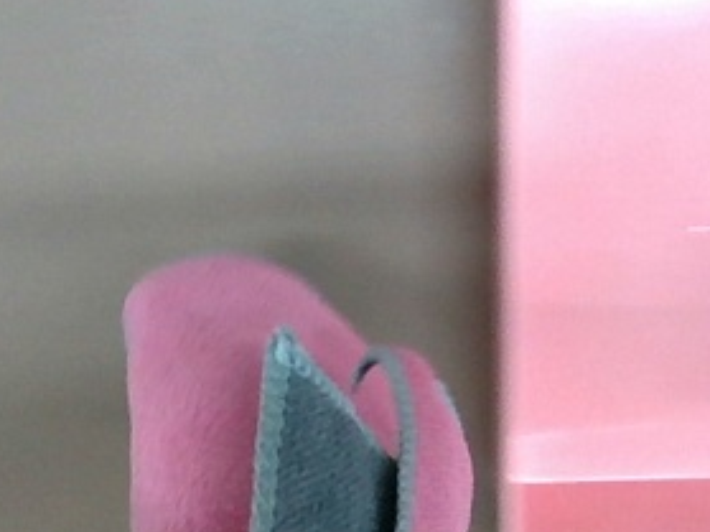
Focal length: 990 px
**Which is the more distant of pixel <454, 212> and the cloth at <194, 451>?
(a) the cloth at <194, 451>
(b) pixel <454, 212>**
(b) pixel <454, 212>

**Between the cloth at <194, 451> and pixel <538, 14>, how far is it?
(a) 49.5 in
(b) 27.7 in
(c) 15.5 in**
(c) 15.5 in

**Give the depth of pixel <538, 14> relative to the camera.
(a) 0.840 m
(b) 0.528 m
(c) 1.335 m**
(b) 0.528 m

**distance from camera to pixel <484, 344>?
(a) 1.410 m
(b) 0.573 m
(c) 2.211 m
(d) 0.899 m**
(b) 0.573 m

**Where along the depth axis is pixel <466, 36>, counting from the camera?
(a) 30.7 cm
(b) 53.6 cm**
(b) 53.6 cm

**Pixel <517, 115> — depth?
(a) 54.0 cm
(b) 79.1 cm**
(a) 54.0 cm

